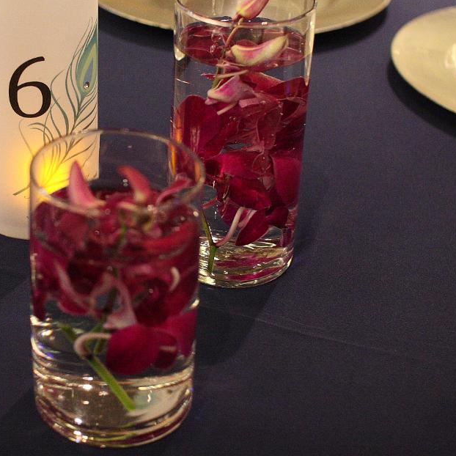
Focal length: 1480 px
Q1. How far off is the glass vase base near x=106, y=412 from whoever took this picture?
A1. 88.6 cm

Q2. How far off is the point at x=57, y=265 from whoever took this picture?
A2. 84.7 cm

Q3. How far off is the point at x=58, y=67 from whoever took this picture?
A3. 102.1 cm

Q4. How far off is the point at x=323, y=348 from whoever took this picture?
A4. 97.6 cm

